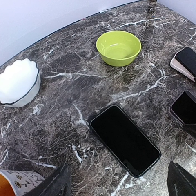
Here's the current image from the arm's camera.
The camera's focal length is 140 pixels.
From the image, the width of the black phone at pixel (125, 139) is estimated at 7.3 centimetres.
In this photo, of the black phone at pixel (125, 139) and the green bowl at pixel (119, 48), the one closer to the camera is the black phone.
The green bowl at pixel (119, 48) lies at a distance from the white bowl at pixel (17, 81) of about 29.9 centimetres.
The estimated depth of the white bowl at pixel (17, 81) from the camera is 31.8 centimetres.
